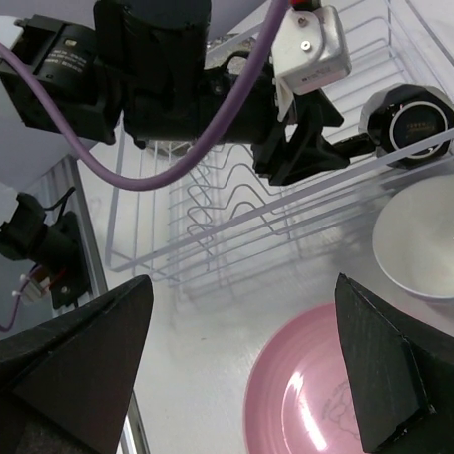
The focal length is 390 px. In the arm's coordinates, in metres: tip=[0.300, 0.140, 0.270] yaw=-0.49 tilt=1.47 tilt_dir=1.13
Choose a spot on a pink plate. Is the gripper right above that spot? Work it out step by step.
Pink plate: pixel (300, 423)
Going straight down, the gripper lands at: (383, 404)
Gap right in the image ≈ -0.077 m
Gap up in the image ≈ -0.011 m
Image right, in the arm's axes = (cos(yaw), sin(yaw)) = (cos(-0.49), sin(-0.49)) = (0.882, -0.471)
Image up, in the arm's axes = (-sin(yaw), cos(yaw)) = (0.471, 0.882)
Move = gap right × image right + gap up × image up = -0.077 × (0.882, -0.471) + (-0.011) × (0.471, 0.882) = (-0.073, 0.027) m
Goal = tip + move = (0.300, 0.140) + (-0.073, 0.027) = (0.227, 0.167) m
Length of the move = √((-0.073)² + 0.027²) = 0.078 m
Lined up (within 0.02 m)? 0.078 ≥ 0.02, so no
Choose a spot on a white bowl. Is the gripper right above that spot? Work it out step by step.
White bowl: pixel (451, 233)
Going straight down, the gripper lands at: (383, 404)
Gap right in the image ≈ 0.092 m
Gap up in the image ≈ 0.138 m
Image right, in the arm's axes = (cos(yaw), sin(yaw)) = (cos(-0.49), sin(-0.49)) = (0.882, -0.471)
Image up, in the arm's axes = (-sin(yaw), cos(yaw)) = (0.471, 0.882)
Move = gap right × image right + gap up × image up = 0.092 × (0.882, -0.471) + 0.138 × (0.471, 0.882) = (0.146, 0.078) m
Goal = tip + move = (0.300, 0.140) + (0.146, 0.078) = (0.446, 0.218) m
Length of the move = √(0.146² + 0.078²) = 0.166 m
Lined up (within 0.02 m)? 0.166 ≥ 0.02, so no
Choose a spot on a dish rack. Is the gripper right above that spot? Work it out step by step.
Dish rack: pixel (223, 210)
Going straight down, the gripper lands at: (383, 404)
Gap right in the image ≈ -0.176 m
Gap up in the image ≈ 0.271 m
Image right, in the arm's axes = (cos(yaw), sin(yaw)) = (cos(-0.49), sin(-0.49)) = (0.882, -0.471)
Image up, in the arm's axes = (-sin(yaw), cos(yaw)) = (0.471, 0.882)
Move = gap right × image right + gap up × image up = -0.176 × (0.882, -0.471) + 0.271 × (0.471, 0.882) = (-0.028, 0.322) m
Goal = tip + move = (0.300, 0.140) + (-0.028, 0.322) = (0.272, 0.462) m
Length of the move = √((-0.028)² + 0.322²) = 0.323 m
Lined up (within 0.02 m)? 0.323 ≥ 0.02, so no
